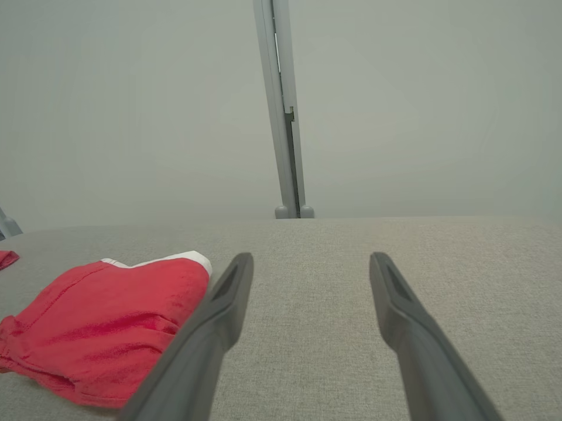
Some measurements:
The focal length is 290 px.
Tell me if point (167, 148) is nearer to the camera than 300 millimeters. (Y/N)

N

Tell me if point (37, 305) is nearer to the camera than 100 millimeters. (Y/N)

N

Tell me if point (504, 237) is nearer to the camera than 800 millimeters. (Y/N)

Y

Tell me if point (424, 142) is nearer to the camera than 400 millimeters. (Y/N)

N

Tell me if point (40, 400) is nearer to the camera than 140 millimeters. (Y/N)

N

